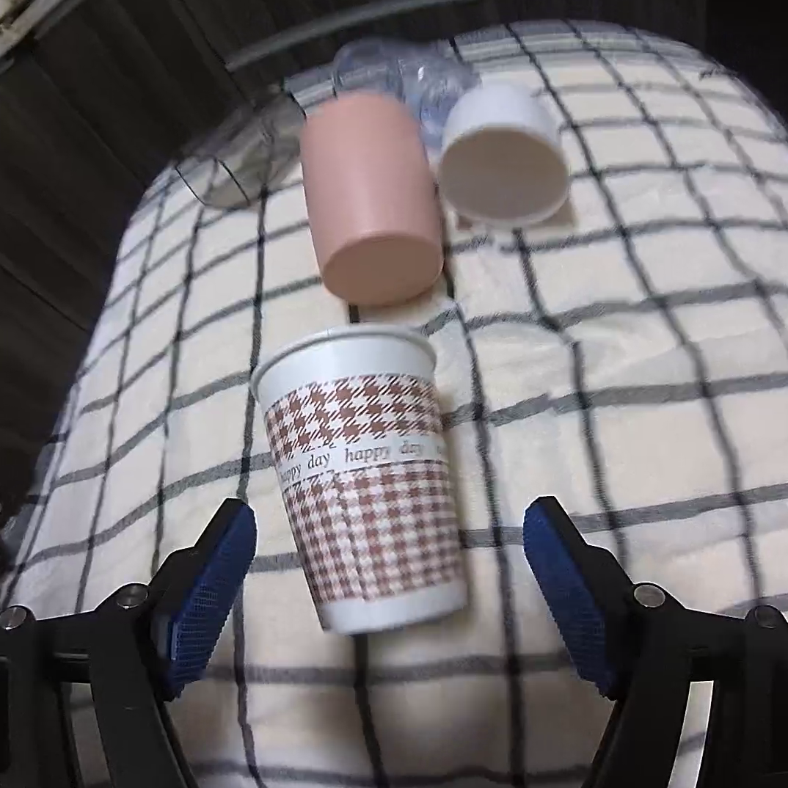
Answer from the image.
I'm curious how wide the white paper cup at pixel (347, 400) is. 2.1 inches
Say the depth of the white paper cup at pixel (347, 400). 5.4 inches
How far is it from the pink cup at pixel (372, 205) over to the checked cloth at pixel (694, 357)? 6.3 inches
